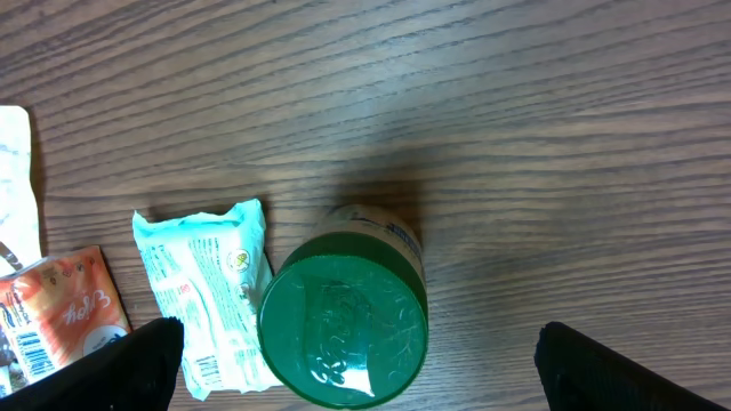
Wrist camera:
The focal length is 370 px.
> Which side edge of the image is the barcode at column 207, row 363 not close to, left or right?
right
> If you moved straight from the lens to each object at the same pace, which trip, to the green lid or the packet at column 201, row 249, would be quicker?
the green lid
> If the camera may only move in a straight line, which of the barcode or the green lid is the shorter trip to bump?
the green lid
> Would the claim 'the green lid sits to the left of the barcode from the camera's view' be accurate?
no
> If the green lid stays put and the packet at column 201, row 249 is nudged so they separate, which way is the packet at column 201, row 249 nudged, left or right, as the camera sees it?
left
